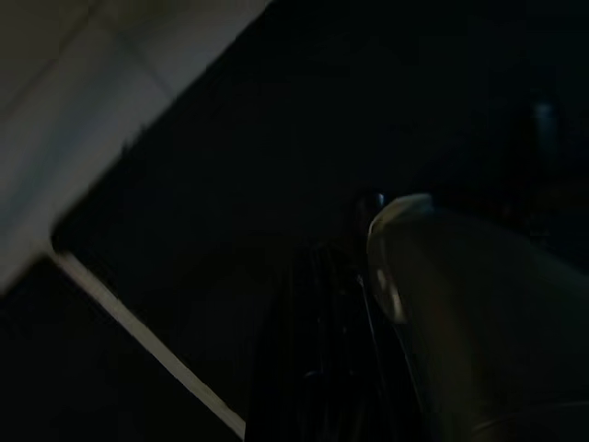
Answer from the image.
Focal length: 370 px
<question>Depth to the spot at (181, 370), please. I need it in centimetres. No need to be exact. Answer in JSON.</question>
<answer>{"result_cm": 68}</answer>
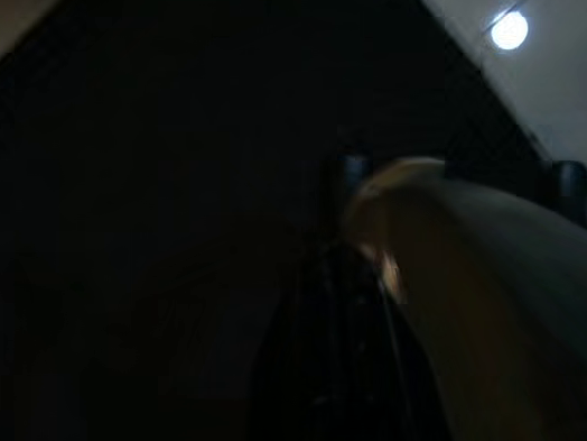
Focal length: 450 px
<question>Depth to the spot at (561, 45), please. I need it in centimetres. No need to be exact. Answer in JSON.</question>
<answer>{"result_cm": 55}</answer>
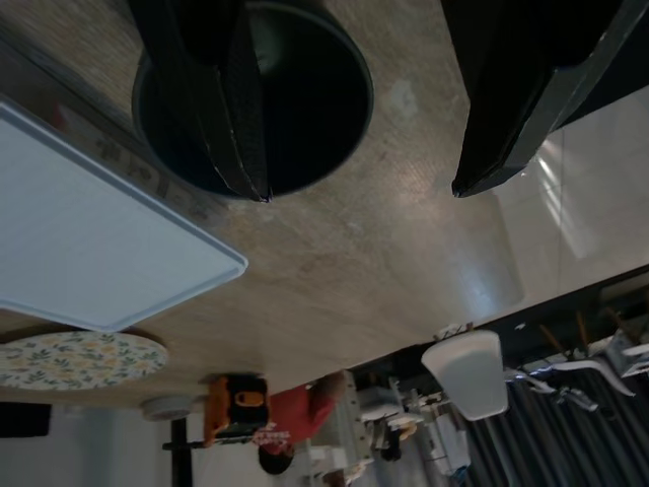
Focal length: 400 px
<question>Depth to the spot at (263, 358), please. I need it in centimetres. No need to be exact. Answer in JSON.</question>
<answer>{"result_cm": 64}</answer>
